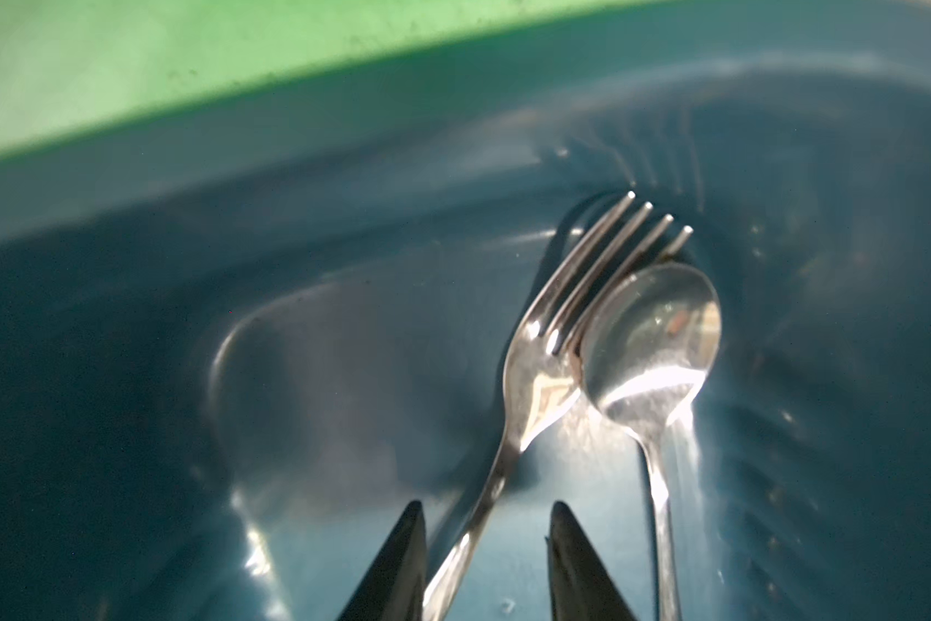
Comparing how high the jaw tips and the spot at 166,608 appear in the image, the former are higher.
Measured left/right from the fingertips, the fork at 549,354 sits 1.6 centimetres to the right.
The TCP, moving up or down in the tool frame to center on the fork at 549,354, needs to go 3.6 centimetres up.
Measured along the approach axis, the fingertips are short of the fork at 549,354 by 2.0 centimetres.
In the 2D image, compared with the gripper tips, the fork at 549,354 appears higher.
